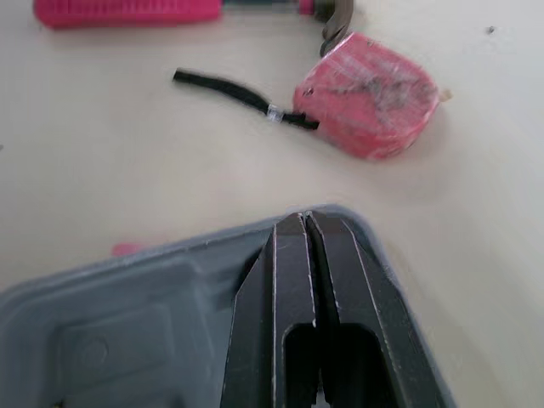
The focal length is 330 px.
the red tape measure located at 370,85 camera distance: 14.4 centimeters
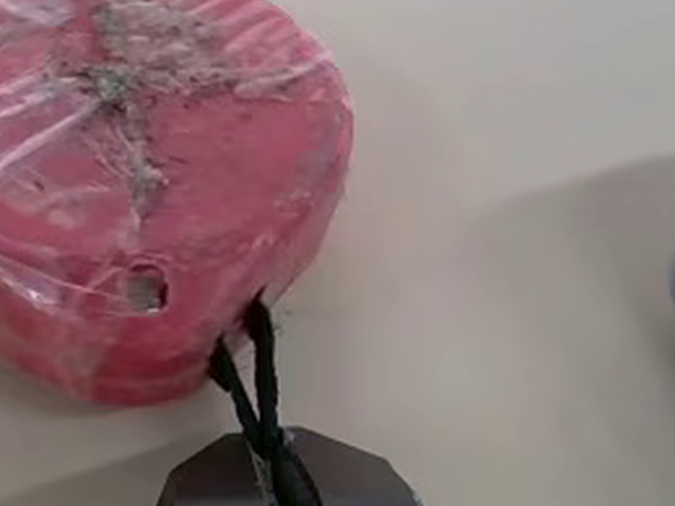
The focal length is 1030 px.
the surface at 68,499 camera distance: 9.3 centimeters
